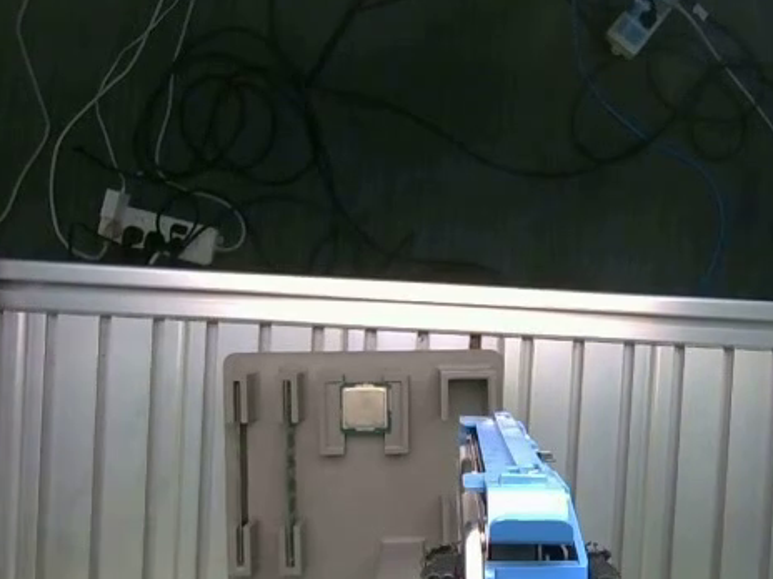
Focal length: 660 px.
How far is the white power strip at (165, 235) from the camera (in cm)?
126.5
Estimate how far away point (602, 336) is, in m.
0.508
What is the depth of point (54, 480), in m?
0.490
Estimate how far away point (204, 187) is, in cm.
130.2
